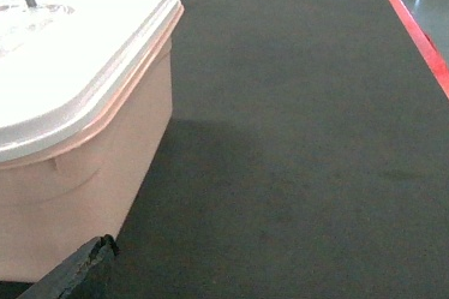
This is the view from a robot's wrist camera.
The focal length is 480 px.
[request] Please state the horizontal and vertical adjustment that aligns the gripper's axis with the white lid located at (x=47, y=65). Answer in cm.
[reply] The gripper should go 15.8 cm left and 4.7 cm down.
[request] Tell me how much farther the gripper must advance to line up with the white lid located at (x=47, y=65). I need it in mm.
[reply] 226 mm more.
